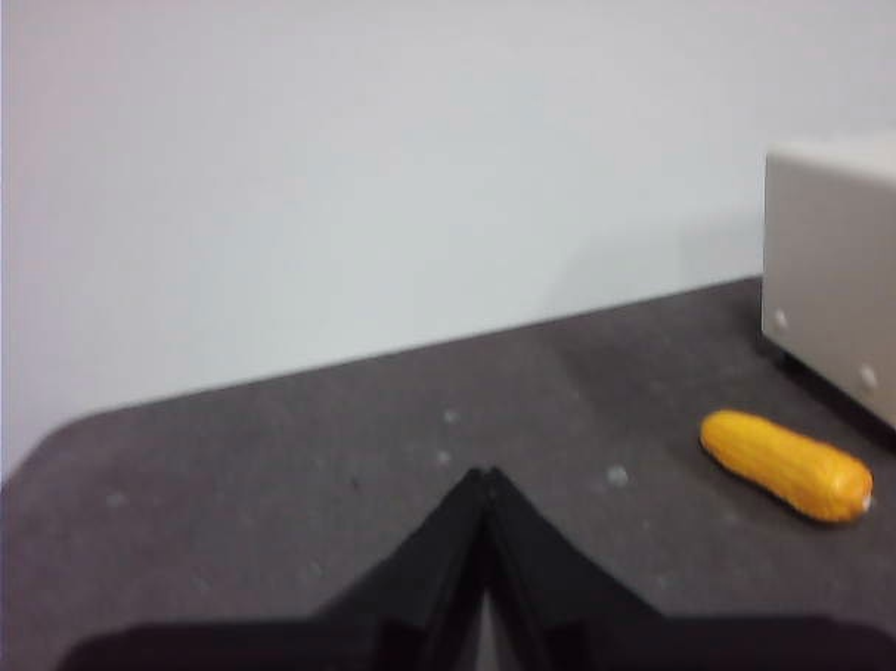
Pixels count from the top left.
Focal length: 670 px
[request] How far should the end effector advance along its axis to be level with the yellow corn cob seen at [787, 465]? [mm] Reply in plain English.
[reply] For the fingertips to be even with the yellow corn cob seen at [787, 465], the arm must advance 281 mm.
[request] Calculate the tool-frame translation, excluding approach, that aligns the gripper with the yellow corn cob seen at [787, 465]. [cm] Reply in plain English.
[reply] The in-plane displacement from the gripper axis to the yellow corn cob seen at [787, 465] amounts to 19.7 cm right and 15.0 cm down.
